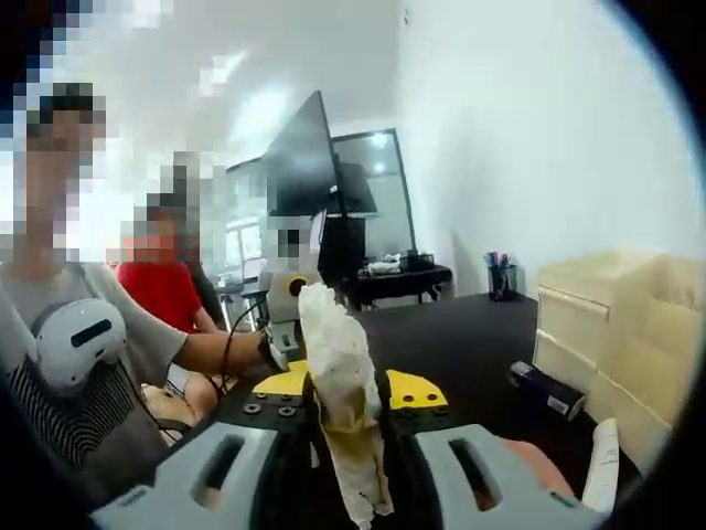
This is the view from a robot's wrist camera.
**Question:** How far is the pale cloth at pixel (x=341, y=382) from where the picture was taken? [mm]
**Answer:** 91 mm

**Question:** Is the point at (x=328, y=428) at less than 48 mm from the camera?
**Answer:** nope

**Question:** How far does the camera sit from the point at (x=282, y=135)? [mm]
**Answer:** 813 mm

